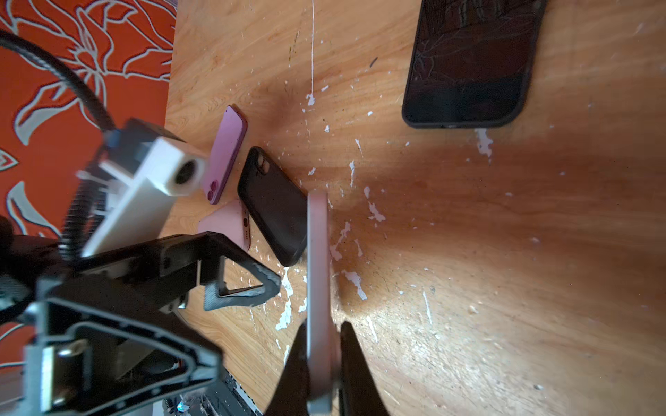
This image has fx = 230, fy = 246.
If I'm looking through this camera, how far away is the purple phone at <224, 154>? 37.3 cm
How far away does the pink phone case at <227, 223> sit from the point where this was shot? 34.4 cm
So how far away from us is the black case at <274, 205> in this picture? 28.6 cm
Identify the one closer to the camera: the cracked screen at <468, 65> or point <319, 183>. The cracked screen at <468, 65>
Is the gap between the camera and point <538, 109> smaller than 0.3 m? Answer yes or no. Yes
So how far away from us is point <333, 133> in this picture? 23.7 cm
